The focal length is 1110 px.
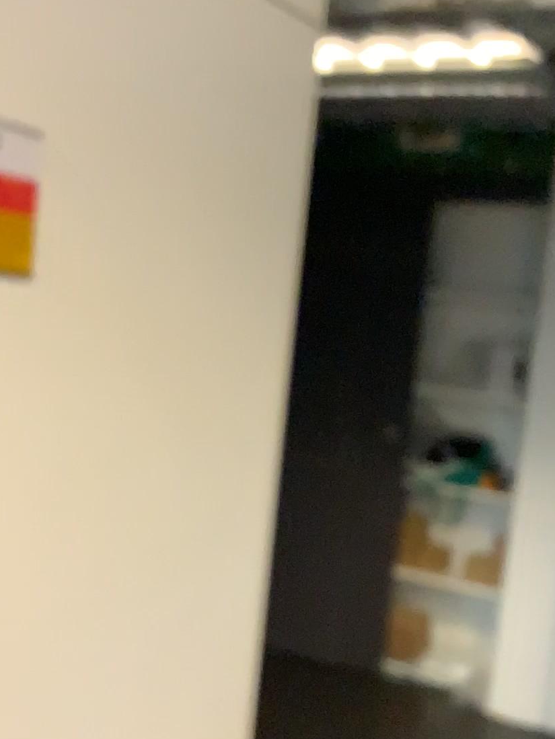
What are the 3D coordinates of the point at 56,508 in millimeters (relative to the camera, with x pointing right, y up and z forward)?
(-366, -231, 1824)

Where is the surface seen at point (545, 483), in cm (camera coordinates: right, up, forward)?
(103, -44, 423)

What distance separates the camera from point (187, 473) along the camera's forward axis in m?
2.15

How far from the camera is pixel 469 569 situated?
15.5 feet

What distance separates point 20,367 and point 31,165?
0.30 m

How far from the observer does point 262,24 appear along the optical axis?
7.24 ft

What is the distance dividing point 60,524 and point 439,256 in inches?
128

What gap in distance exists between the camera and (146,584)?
2.07m

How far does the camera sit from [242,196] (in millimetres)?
2210

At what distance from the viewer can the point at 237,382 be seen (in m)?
2.27

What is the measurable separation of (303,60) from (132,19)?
58cm

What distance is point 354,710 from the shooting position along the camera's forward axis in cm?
423

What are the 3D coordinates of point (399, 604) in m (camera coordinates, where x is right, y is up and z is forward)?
(0.53, -1.02, 4.76)

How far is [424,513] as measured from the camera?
4.75 m

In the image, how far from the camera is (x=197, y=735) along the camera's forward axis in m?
2.28
